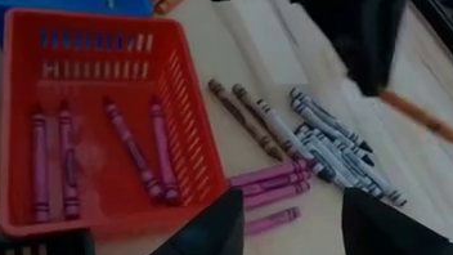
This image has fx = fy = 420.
What side-to-side motion aligns the claw with the red tray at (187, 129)?
1: right: 5.7 cm 2: left: 5.7 cm
2: left: 5.7 cm
How much farther forward along the tool axis is the red tray than the fingertips?
1: 31.8 cm 2: 16.4 cm
2: 16.4 cm
